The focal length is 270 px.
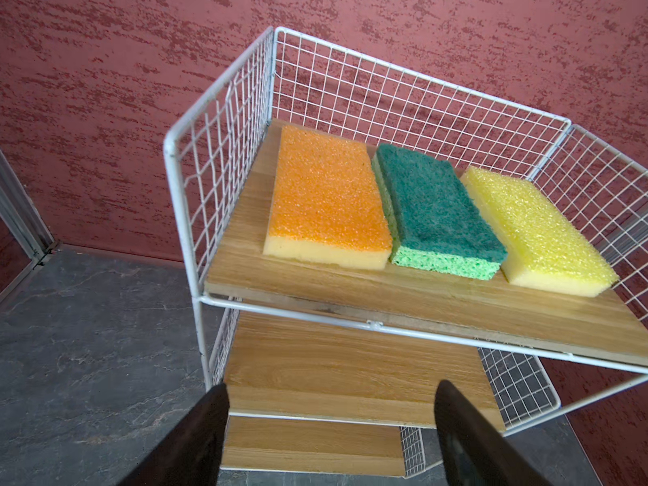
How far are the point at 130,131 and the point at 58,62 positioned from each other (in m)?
0.105

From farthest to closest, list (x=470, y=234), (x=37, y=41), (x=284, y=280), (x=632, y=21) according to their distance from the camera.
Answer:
(x=37, y=41), (x=632, y=21), (x=470, y=234), (x=284, y=280)

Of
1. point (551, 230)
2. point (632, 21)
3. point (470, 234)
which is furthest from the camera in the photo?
point (632, 21)

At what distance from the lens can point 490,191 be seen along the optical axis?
0.724ft

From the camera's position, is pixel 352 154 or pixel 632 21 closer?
pixel 352 154

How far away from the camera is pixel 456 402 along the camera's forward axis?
8.1cm

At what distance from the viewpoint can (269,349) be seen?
0.948 feet

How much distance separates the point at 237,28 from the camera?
34.6cm

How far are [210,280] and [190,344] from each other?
459 millimetres

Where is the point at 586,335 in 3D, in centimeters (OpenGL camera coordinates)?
(16.6, -5.5, -16.8)

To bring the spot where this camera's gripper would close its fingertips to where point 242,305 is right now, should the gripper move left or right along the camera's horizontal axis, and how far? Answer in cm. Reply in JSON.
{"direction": "left", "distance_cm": 4.2}

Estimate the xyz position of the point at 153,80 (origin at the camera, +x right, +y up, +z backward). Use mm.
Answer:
(-240, 214, -391)

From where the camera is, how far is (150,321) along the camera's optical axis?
0.529m

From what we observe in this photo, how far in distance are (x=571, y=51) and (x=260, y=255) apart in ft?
1.580

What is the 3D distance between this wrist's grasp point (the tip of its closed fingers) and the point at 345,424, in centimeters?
45.1

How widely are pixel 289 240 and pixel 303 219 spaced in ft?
0.044

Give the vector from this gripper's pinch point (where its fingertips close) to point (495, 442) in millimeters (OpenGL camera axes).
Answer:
(40, 5, 28)

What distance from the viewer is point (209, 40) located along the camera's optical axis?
35.5 centimetres

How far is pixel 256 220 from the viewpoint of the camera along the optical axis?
16.7cm

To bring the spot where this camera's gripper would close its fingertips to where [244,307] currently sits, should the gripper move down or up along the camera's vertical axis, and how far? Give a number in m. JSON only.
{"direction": "up", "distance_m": 0.020}

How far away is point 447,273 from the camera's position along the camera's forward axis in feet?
0.574

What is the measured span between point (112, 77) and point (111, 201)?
0.236 m

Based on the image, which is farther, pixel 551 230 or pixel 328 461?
pixel 328 461

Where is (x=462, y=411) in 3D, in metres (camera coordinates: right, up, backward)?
(0.039, -0.045, -0.077)

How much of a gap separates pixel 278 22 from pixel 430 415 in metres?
0.456

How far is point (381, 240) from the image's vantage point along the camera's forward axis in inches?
5.92

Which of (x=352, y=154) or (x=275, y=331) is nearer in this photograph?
(x=352, y=154)
